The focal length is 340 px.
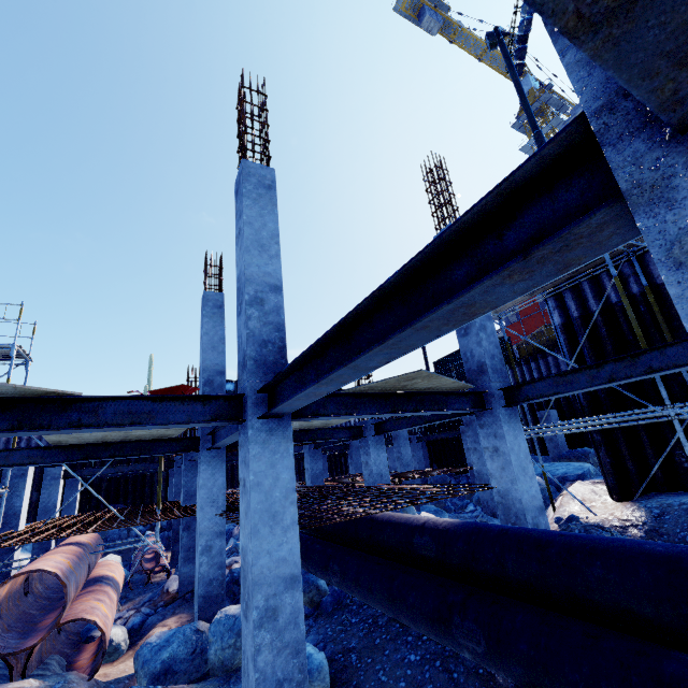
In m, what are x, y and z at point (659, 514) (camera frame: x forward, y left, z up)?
(6.76, -6.20, -3.35)

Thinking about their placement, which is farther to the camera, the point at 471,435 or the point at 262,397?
the point at 471,435

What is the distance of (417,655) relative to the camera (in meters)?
5.46

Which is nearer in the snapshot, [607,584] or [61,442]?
[607,584]

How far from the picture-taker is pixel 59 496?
14.8m

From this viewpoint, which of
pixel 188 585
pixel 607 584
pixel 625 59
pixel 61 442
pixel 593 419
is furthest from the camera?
pixel 188 585

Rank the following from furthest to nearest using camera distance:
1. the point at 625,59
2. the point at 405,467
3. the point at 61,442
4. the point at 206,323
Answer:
the point at 405,467
the point at 206,323
the point at 61,442
the point at 625,59

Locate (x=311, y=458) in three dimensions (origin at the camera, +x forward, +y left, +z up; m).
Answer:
(15.06, 1.44, -5.01)

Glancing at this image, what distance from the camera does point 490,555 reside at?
12.9 feet

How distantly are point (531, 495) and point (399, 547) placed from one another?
3010 mm

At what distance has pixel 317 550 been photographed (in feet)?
23.9

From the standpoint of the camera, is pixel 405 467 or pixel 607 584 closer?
pixel 607 584

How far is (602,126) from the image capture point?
3.35 ft

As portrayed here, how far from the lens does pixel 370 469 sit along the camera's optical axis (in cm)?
1084

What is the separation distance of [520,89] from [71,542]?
819 inches

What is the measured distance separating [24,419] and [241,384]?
93.6 inches

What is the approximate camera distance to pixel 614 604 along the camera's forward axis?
9.46 ft

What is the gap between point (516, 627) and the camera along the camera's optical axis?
336 cm

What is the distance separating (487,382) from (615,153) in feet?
22.1

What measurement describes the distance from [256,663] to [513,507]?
504cm

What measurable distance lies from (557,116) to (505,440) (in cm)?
5528

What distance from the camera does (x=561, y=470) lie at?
12398mm

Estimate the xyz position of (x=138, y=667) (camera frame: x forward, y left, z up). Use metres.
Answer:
(6.84, 4.09, -6.42)
